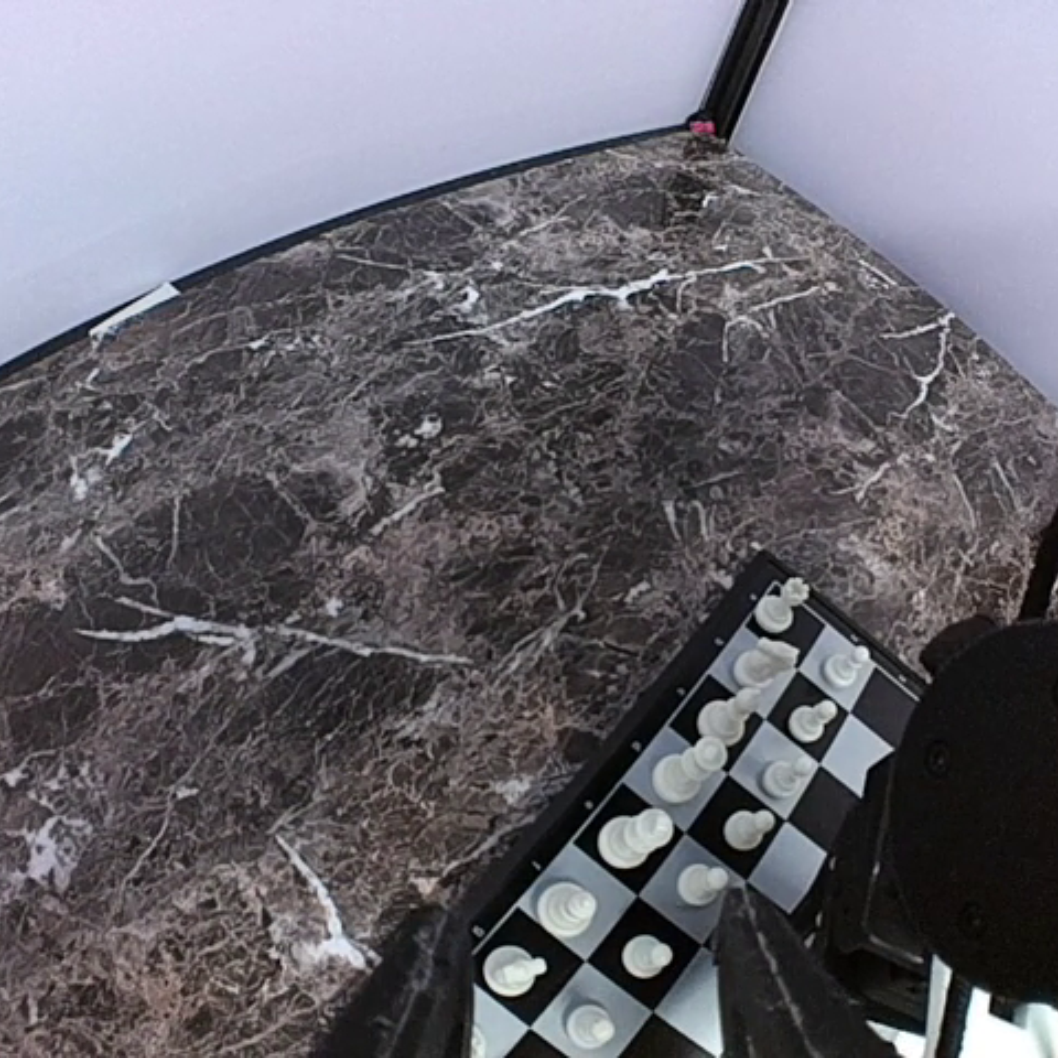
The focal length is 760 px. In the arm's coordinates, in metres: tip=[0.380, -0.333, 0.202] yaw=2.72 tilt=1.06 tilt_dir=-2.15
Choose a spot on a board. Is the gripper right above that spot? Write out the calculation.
Board: at (664, 1015)
Spot straight below the gripper: (463, 975)
Offset right in the picture: about 0.071 m
Offset up in the picture: about -0.016 m
Picture right, in the arm's axes = (cos(yaw), sin(yaw)) = (cos(2.72), sin(2.72)) = (-0.912, 0.409)
Picture up, in the arm's axes = (-sin(yaw), cos(yaw)) = (-0.409, -0.912)
Move = offset right * picture right + offset up * picture up = 0.071 * (-0.912, 0.409) + (-0.016) * (-0.409, -0.912) = (-0.058, 0.044) m
Goal = tip + move = (0.380, -0.333) + (-0.058, 0.044) = (0.322, -0.289) m
Length of the move = sqrt((-0.058)^2 + 0.044^2) = 0.073 m
Lined up (within 0.02 m)? 0.073 >= 0.02, so no
